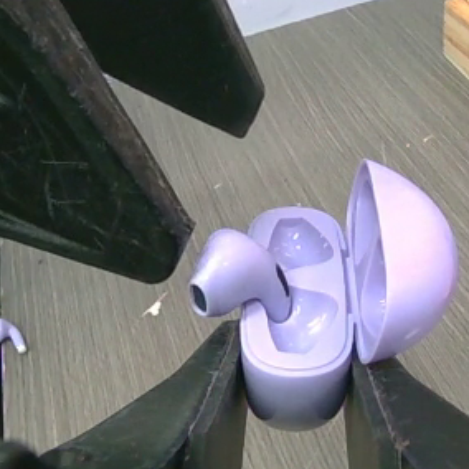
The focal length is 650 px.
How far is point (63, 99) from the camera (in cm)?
8.8
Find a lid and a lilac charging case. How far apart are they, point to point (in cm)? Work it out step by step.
Lid: pixel (403, 248), depth ≈ 11.0 cm
Lilac charging case: pixel (374, 284), depth ≈ 11.8 cm
Gap across the image ≈ 0.8 cm
Depth gap = 11.8 − 11.0 = 0.8 cm
Straight-line distance = √(gap across the image² + depth gap²) = √(0.8² + 0.8²) = 1.1 cm
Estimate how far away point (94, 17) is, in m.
0.142
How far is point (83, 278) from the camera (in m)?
0.444
